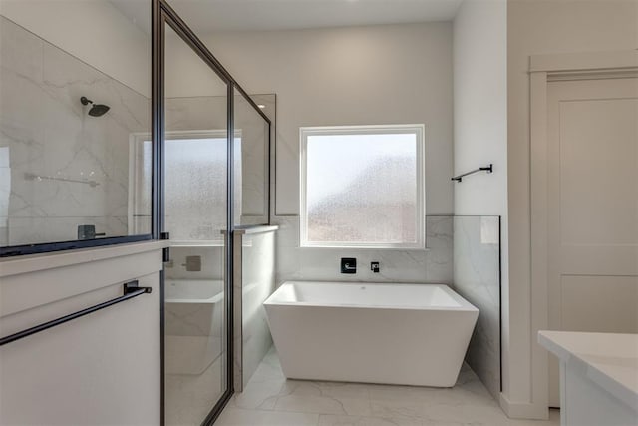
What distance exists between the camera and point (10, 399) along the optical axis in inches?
26.4

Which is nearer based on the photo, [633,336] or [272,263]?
[633,336]

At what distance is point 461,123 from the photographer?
250 centimetres

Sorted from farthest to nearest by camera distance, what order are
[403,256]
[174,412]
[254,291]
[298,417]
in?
[403,256], [254,291], [298,417], [174,412]

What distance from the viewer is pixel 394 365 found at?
1.99 meters

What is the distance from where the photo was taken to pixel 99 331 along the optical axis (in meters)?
0.92

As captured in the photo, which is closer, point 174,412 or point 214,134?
point 174,412

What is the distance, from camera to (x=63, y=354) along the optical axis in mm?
803

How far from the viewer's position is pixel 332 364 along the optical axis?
202cm

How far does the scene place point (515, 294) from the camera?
176 cm

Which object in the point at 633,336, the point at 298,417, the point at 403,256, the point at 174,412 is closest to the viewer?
the point at 633,336

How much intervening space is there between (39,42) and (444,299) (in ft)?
8.47

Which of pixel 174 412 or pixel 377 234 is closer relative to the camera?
pixel 174 412

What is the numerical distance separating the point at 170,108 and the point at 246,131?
951 mm

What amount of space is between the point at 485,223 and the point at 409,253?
788 millimetres

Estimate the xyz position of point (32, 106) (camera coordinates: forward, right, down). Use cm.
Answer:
(85, -81, -30)

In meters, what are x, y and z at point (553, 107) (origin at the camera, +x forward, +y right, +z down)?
(1.80, 1.41, -0.64)

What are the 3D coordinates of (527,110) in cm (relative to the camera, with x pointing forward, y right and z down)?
(176, 123, -60)

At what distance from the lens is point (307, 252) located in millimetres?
2764

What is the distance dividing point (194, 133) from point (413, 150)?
1.95 m

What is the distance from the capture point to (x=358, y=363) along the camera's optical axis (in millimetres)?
2002

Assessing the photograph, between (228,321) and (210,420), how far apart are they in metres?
0.52

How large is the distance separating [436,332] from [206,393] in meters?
1.40
